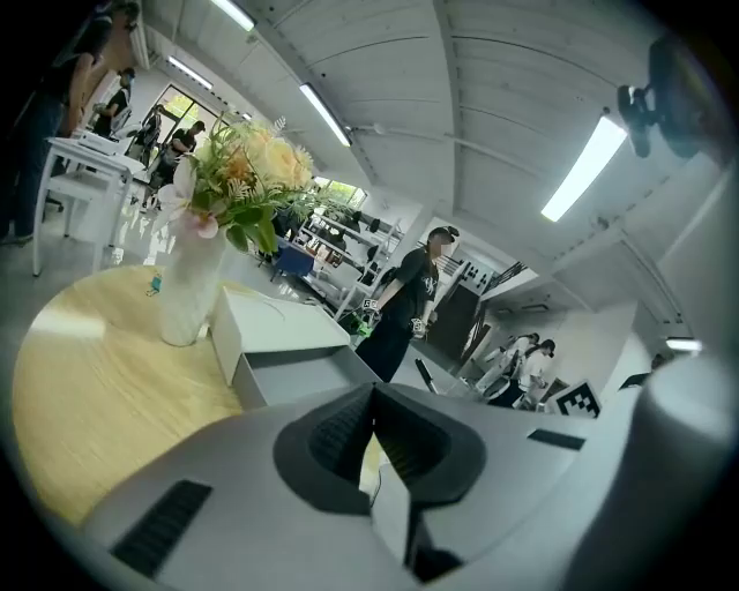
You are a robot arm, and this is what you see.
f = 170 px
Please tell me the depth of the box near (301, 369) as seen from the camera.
0.296 metres
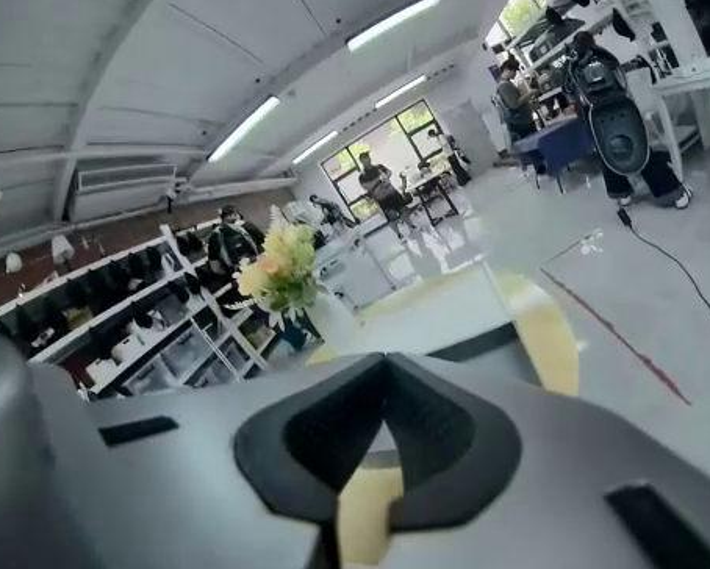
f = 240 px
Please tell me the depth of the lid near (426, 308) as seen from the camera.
0.362 metres
